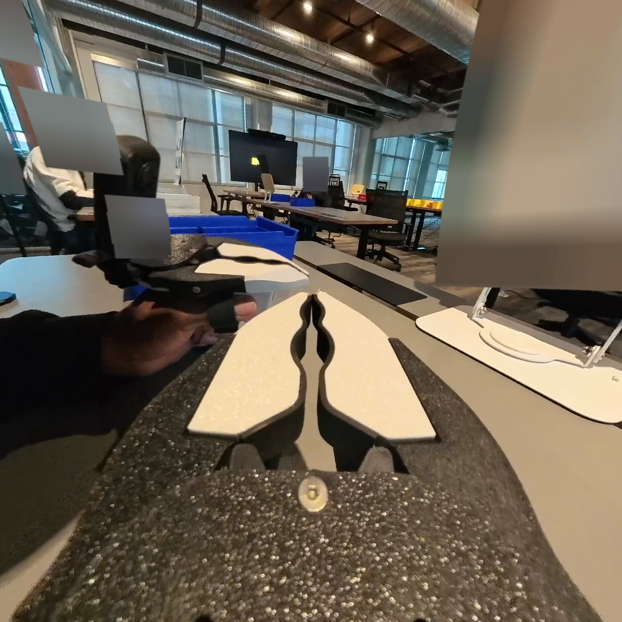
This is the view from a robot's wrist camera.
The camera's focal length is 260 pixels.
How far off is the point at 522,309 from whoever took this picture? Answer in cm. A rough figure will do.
Around 263 centimetres.
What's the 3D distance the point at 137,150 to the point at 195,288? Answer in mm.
100 millimetres or so.
